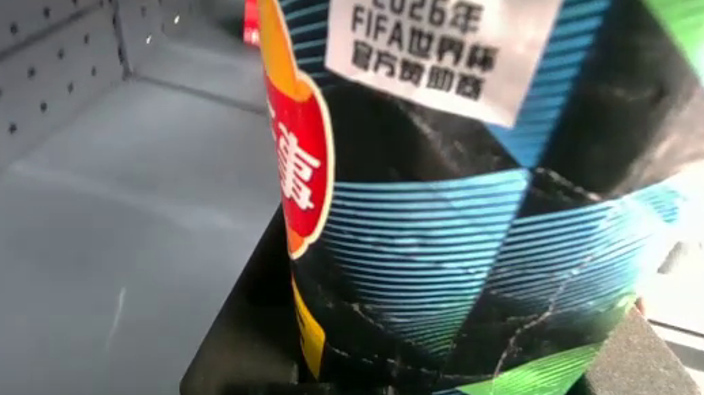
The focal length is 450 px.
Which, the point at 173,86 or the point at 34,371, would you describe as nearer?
the point at 34,371

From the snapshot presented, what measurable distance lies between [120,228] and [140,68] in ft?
0.554

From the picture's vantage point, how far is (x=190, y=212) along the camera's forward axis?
0.257 meters

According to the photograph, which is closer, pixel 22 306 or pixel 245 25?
pixel 22 306

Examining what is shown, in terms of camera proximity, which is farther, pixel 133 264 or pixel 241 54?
pixel 241 54

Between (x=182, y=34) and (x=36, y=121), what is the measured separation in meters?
0.165

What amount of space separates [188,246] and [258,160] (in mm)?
86

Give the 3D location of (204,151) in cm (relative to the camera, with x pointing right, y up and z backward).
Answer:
(-9.7, 3.1, -30.0)

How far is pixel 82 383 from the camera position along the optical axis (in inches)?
7.16

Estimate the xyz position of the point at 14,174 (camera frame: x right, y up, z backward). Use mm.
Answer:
(-186, 13, -252)

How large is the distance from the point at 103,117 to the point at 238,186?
0.105 meters

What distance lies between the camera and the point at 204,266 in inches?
9.17

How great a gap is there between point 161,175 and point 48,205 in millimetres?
58

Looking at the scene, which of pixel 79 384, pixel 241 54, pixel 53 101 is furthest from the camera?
pixel 241 54

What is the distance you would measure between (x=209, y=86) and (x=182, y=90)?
21 millimetres

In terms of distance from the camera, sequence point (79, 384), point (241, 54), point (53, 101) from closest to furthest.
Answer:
1. point (79, 384)
2. point (53, 101)
3. point (241, 54)

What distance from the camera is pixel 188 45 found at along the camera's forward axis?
39.4 centimetres

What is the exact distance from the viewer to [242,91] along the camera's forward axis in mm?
364

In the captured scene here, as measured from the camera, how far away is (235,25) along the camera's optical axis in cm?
43.7

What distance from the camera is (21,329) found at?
192mm

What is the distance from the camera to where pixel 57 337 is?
193 millimetres

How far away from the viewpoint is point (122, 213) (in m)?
0.245

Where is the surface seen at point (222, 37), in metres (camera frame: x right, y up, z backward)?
(-0.120, 0.149, -0.417)
